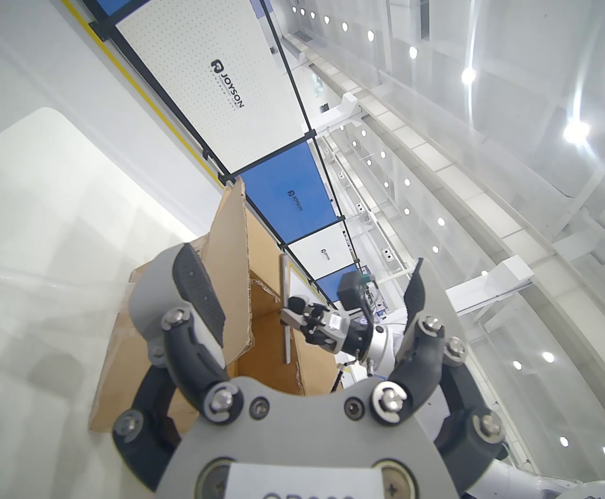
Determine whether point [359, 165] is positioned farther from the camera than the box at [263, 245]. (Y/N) Y.
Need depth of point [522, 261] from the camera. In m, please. ~5.710 metres.
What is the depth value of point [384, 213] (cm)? ~1036.8 centimetres.
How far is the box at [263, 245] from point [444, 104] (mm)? ~10855 millimetres.
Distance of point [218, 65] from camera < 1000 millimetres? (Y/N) N.
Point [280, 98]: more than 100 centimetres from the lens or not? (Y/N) Y.
